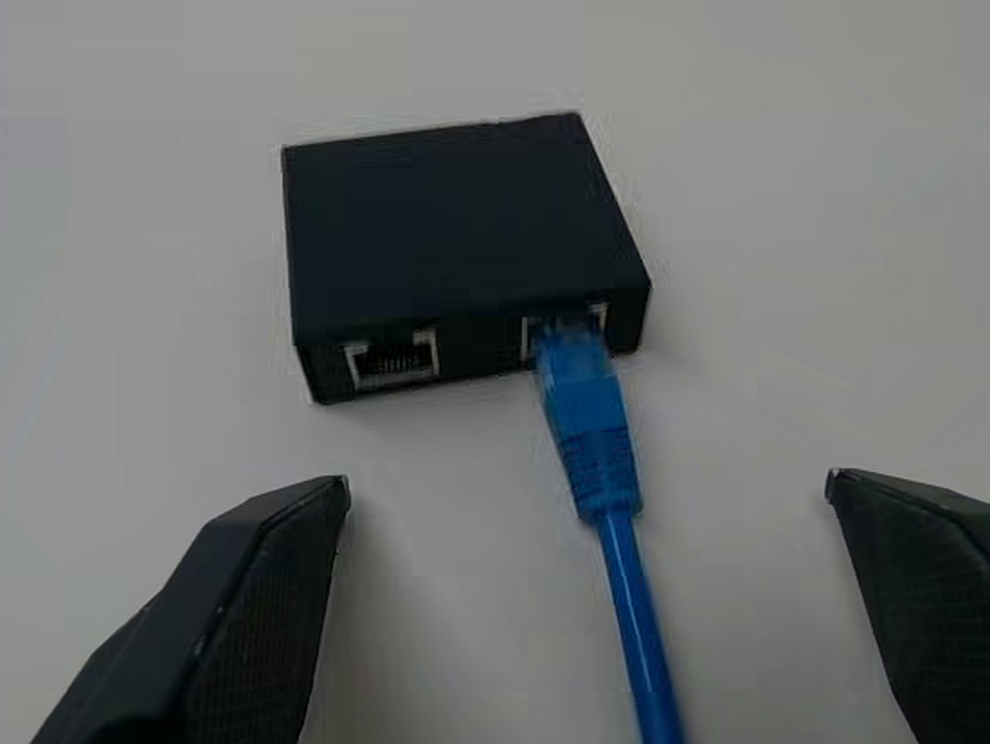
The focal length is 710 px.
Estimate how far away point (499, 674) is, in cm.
9.8
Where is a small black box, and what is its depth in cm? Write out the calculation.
Position in the image: (454, 245)
Edges: (288, 279), (625, 221)
Span in pixels = √((625 − 288)² + (279 − 221)²) = 342 px
Real span ≈ 5.7 cm
Distance = focal length × real span ÷ span in pixels = 710 × 5.7 ÷ 342 = 11.8 cm
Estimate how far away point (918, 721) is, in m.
0.077
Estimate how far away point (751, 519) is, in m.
0.111
